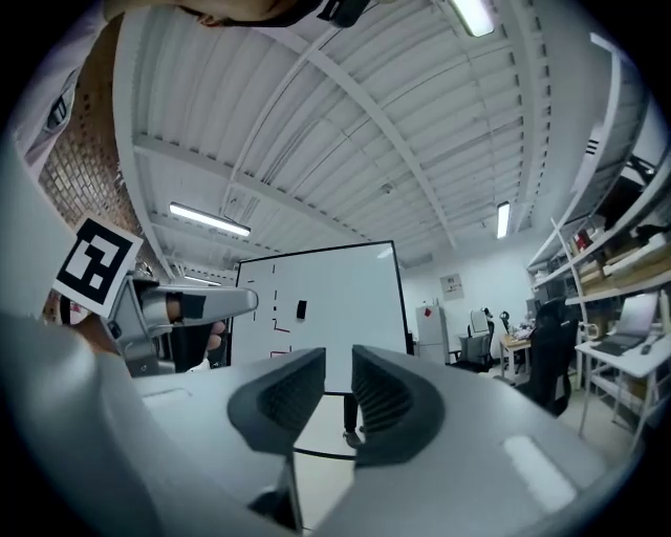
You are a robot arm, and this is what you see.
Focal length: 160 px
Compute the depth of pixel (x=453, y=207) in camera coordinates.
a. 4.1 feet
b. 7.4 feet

b

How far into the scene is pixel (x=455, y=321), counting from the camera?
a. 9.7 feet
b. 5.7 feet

a

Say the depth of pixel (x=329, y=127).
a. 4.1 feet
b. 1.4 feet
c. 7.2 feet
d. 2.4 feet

a

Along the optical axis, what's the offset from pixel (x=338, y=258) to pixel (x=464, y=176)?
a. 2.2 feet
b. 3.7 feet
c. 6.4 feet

a

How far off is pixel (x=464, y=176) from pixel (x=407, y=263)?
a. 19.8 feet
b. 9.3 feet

b

